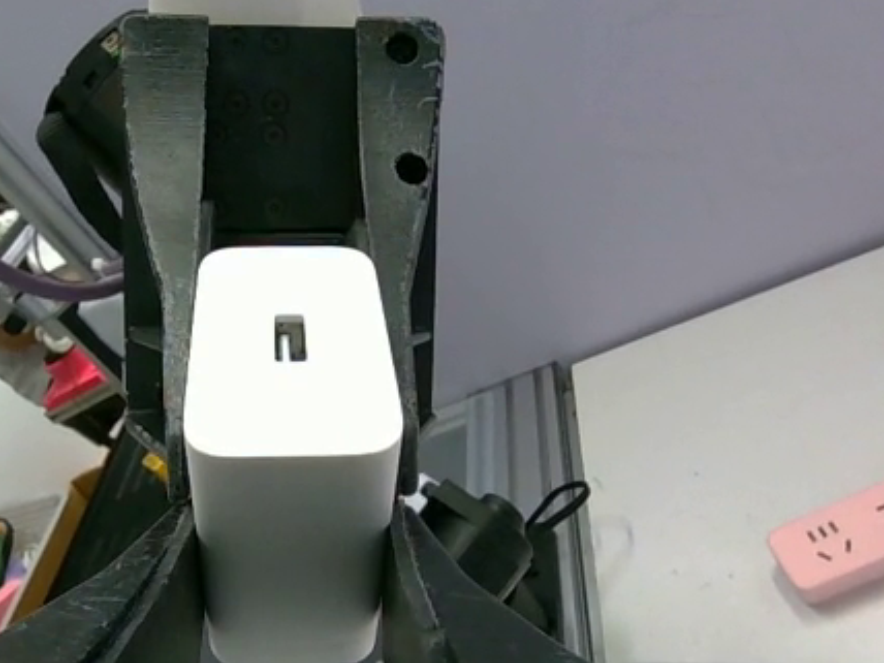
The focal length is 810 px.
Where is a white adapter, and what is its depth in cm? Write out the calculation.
Location: (292, 401)
Edge pixels: (188, 457), (397, 457)
Size in the image = 397 - 188 = 209 px
True size ≈ 2.9 cm
Distance from the camera = focal length × true size / size in the image = 810 × 2.9 / 209 = 11.2 cm
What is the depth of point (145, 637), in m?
0.095
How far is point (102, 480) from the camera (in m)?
1.124
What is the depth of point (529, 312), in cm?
74.1
